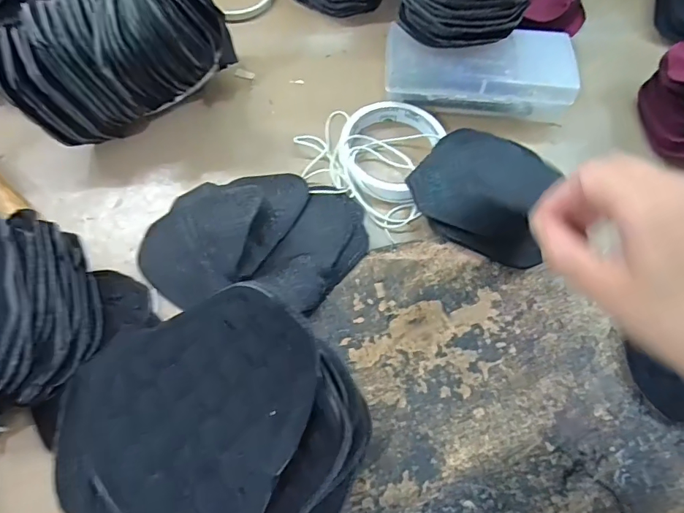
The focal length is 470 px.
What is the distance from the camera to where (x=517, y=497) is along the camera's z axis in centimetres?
28.1

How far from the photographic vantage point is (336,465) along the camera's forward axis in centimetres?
20.8

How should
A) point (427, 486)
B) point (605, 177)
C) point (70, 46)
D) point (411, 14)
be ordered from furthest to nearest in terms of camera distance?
1. point (411, 14)
2. point (70, 46)
3. point (427, 486)
4. point (605, 177)

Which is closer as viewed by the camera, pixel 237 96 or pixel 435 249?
pixel 435 249

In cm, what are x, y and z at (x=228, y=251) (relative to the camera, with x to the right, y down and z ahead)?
(-7.9, -0.3, 32.2)

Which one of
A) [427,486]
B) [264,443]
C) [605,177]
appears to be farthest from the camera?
[427,486]

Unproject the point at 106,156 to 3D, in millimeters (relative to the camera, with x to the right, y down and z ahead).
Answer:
(-198, -84, 391)

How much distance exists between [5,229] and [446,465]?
0.303 m

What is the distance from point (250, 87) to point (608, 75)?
328 mm

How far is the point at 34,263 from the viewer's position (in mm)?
284

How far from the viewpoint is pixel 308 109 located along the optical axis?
1.370 ft

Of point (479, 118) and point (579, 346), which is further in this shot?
point (479, 118)

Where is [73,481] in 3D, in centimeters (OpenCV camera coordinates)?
(-11.2, 9.4, 19.4)

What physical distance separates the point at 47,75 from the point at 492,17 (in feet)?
1.065

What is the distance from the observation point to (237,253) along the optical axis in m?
0.321

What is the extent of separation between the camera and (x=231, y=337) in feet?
0.705

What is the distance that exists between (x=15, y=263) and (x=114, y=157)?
147 mm

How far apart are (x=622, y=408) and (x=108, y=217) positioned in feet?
1.283

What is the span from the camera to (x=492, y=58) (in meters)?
0.382

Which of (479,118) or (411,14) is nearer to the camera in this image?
(411,14)

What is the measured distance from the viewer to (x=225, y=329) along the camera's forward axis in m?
0.216

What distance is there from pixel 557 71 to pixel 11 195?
1.431 ft

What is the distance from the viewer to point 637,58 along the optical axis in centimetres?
42.7
